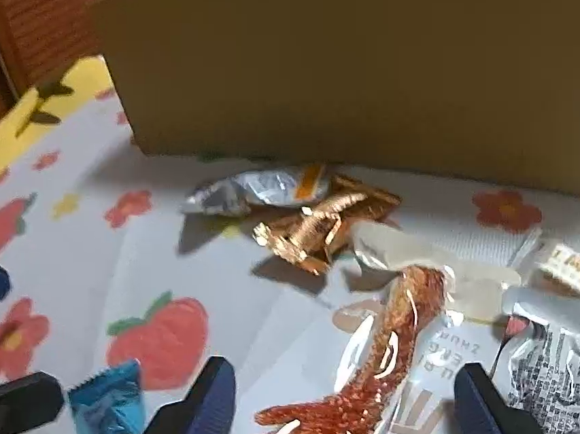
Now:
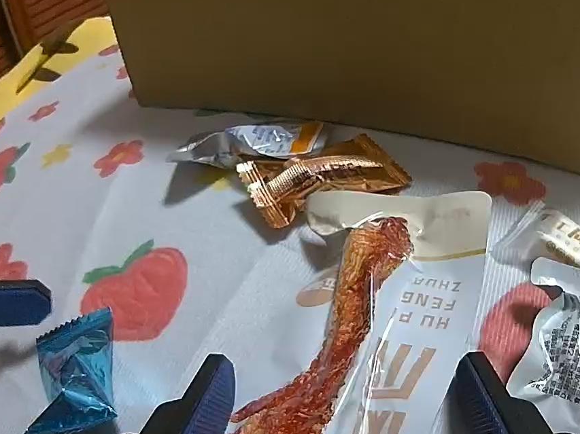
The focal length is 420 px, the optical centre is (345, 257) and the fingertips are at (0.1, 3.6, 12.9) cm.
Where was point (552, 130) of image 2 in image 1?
[544, 157]
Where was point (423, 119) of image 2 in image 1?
[421, 155]
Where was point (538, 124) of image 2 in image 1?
[531, 152]
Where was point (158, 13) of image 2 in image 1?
[155, 64]
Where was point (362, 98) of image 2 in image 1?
[360, 138]
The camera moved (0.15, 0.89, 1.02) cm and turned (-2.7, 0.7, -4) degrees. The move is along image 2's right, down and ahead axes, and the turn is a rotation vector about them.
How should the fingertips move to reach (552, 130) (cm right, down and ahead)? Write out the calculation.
In image 1: (544, 157)
Lens distortion: too large to triangulate
Estimated depth ≈ 17.5 cm
Right of the camera ≈ 9.8 cm
Down from the camera ≈ -6.0 cm
Offset = (right, down, depth) - fingertips = (9.8, -6.0, 17.5) - (0.1, 3.6, 12.9) = (9.7, -9.6, 4.6) cm
Between the fingers? no
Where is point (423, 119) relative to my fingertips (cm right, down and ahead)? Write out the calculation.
In image 1: (421, 155)
Lens distortion: too large to triangulate
Estimated depth ≈ 19.9 cm
Right of the camera ≈ 3.9 cm
Down from the camera ≈ -6.9 cm
Offset = (right, down, depth) - fingertips = (3.9, -6.9, 19.9) - (0.1, 3.6, 12.9) = (3.8, -10.5, 7.0) cm
Between the fingers? no
